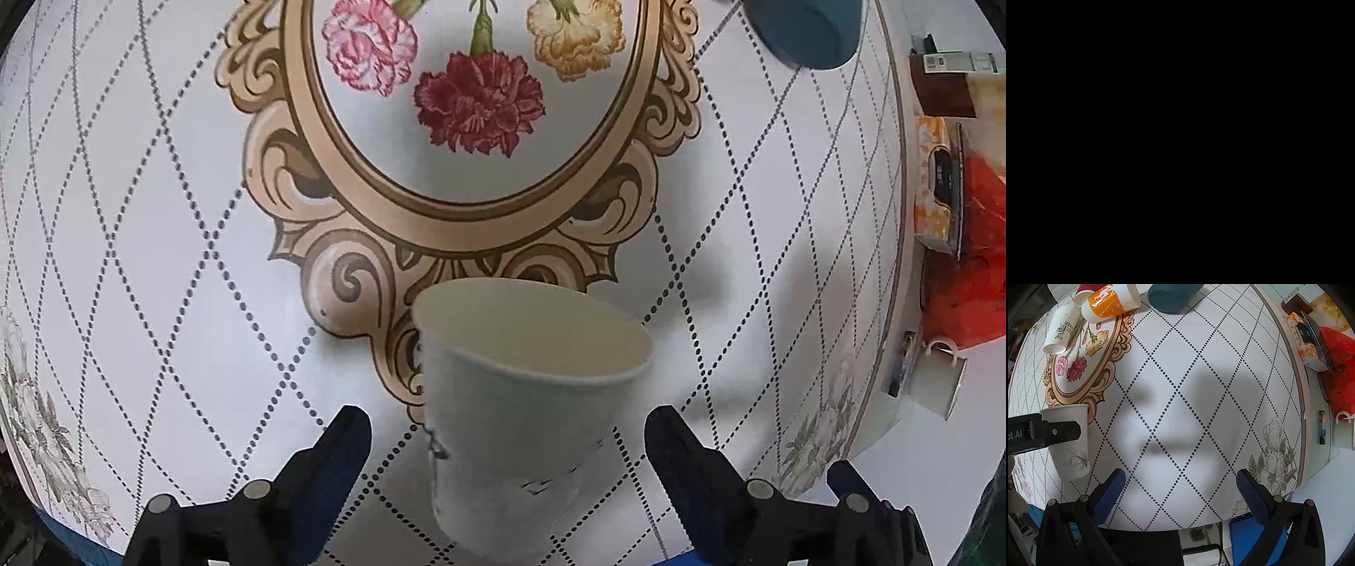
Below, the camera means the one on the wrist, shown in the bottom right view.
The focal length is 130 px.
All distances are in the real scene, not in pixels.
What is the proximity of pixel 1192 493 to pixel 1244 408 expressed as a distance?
5.42 inches

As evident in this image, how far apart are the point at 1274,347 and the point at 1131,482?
34.0 centimetres

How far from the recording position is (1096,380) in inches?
6.16

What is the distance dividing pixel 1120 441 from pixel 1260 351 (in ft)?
0.856

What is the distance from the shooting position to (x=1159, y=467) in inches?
6.54

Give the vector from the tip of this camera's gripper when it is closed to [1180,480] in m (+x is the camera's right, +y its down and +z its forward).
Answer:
(-0.001, 0.027, 0.039)

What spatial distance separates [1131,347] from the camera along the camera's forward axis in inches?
6.15

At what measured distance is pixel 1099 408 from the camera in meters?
0.159

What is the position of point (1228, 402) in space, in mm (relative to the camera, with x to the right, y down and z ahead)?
(64, -38, 167)

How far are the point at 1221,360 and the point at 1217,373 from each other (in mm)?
24

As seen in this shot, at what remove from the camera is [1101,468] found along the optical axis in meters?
0.162

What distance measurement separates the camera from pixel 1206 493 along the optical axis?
17.0 centimetres

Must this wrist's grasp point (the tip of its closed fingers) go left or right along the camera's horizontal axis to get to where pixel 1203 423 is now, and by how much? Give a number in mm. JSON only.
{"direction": "right", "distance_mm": 28}

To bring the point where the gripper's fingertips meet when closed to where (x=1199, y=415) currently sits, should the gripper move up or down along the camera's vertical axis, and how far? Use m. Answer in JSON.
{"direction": "up", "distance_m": 0.057}

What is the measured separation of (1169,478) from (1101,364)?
19.3 cm

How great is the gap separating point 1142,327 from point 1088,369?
0.106m

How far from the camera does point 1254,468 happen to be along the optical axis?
0.567ft

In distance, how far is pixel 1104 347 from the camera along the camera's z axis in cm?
15.4

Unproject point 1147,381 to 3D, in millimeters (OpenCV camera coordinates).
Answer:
(-42, -65, 161)

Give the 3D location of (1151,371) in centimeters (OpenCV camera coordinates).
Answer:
(-3.8, -8.0, 16.0)

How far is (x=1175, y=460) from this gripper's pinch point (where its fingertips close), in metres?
0.038

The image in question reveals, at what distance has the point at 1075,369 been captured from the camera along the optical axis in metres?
0.153
